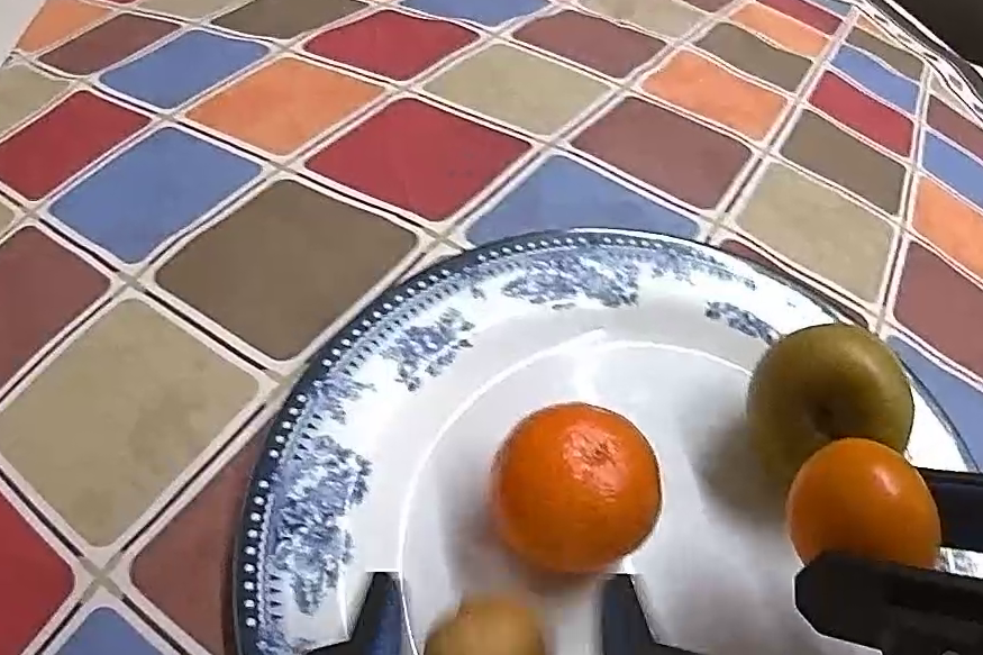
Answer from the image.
How far is it from the green fruit at column 830, row 382 over to the mandarin at column 574, row 479?
around 7.2 cm
whats closer to the camera the green fruit at column 830, row 382 or the yellow fruit at column 487, row 651
the yellow fruit
the mandarin at column 574, row 479, width
around 3.8 cm
